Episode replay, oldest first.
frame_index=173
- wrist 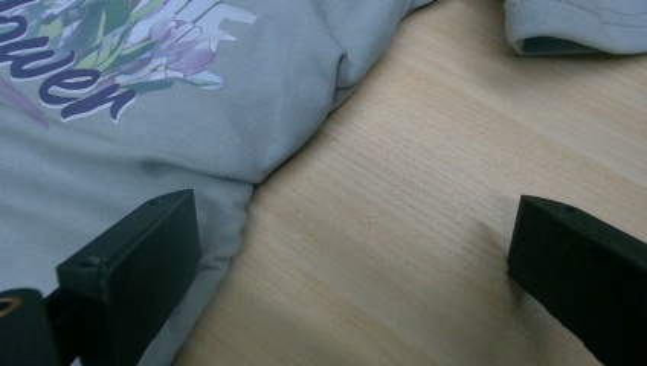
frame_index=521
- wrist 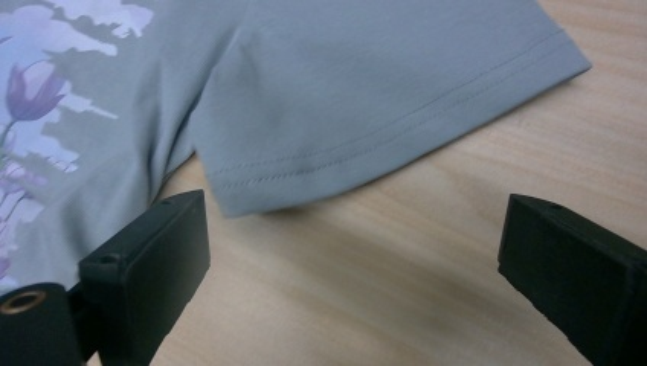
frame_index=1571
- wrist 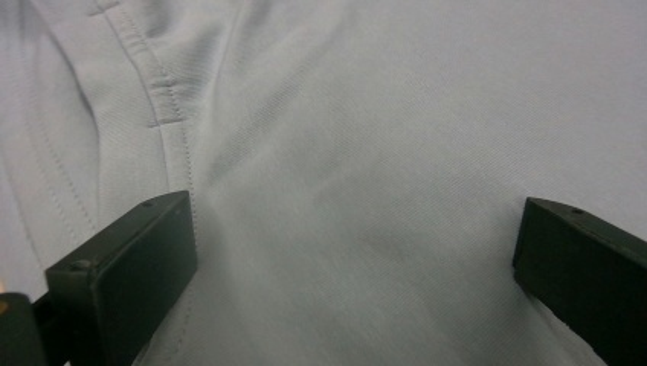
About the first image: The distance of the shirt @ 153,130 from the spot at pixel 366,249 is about 7.0 cm.
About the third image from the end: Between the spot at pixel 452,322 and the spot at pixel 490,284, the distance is 1.6 cm.
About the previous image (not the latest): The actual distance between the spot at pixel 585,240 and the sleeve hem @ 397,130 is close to 7.9 cm.
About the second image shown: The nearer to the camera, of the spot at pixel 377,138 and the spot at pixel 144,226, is the spot at pixel 144,226.
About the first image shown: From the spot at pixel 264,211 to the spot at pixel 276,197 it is 0.6 cm.
